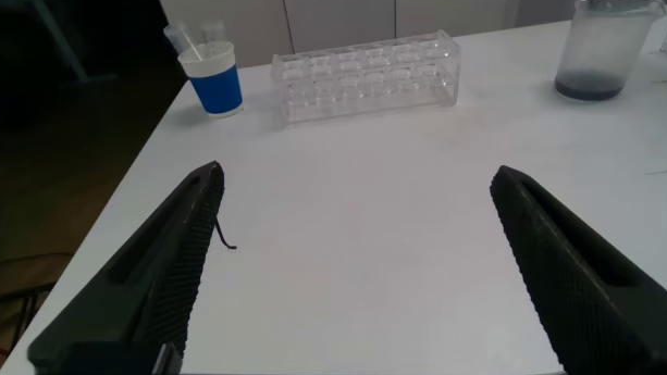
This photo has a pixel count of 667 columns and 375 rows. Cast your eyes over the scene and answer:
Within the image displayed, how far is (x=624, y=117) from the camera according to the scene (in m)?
0.405

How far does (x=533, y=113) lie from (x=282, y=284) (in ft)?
1.185

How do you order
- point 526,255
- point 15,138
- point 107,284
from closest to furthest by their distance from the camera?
1. point 107,284
2. point 526,255
3. point 15,138

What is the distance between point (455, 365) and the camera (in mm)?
230

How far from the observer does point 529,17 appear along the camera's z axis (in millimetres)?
1189

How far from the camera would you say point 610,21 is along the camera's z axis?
0.377 meters

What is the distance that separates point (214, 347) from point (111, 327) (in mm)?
223

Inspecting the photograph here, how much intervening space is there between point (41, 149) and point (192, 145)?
243.1 cm

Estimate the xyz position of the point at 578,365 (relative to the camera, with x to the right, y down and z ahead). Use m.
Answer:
(0.052, 0.038, 0.076)

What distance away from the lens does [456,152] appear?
39.4cm

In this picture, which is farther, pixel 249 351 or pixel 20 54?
pixel 20 54

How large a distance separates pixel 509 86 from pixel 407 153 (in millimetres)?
205

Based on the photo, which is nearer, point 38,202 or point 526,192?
point 526,192

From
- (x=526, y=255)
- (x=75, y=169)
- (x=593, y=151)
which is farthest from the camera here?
(x=75, y=169)

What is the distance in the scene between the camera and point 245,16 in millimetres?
1218

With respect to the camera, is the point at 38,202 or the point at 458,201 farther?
the point at 38,202

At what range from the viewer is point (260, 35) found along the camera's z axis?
127.3 cm

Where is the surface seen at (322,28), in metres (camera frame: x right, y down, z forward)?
(-0.041, -0.590, 1.302)

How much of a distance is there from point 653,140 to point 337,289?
0.364 m

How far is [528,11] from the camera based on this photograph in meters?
1.157

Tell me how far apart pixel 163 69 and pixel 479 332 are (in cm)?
336.1

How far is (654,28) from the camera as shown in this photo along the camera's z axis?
563 millimetres

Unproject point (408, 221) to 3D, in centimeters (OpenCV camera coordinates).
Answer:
(6.9, 3.1, 32.7)
